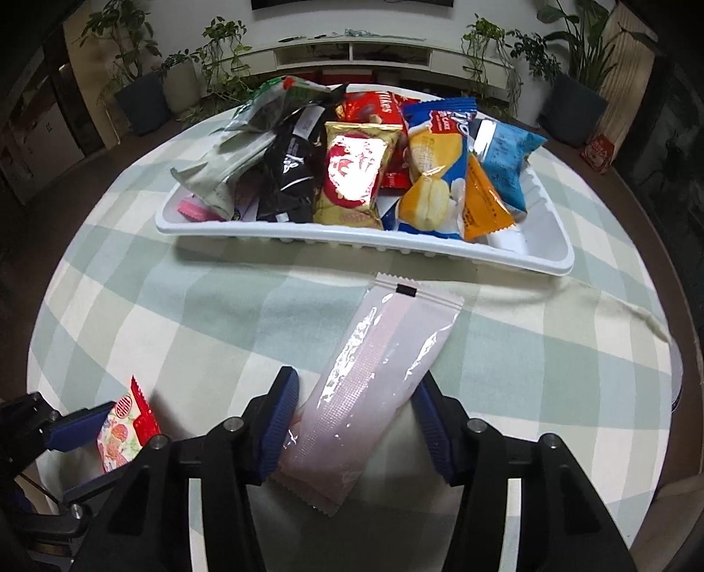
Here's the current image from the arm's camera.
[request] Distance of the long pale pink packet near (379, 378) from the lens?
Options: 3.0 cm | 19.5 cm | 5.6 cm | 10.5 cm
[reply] 10.5 cm
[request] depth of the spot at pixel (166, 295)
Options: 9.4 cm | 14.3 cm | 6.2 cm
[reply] 14.3 cm
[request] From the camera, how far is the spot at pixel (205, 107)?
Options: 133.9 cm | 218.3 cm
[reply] 133.9 cm
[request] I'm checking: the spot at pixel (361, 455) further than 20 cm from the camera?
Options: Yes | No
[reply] No
